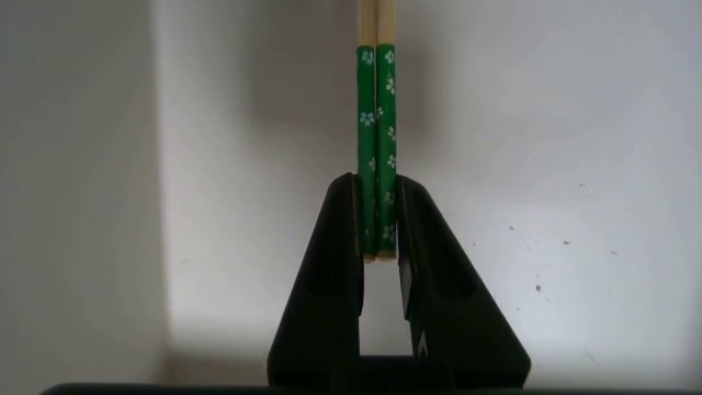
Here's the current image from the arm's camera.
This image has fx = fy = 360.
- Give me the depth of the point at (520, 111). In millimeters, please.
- About 181 millimeters.
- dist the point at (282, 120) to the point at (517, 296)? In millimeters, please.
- About 164 millimeters.
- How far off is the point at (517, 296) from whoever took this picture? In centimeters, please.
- About 20.5 centimeters.
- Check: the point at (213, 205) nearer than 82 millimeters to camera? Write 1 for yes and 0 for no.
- 0
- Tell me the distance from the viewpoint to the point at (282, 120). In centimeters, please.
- About 18.9 centimeters.
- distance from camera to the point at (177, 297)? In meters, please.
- About 0.219 meters.
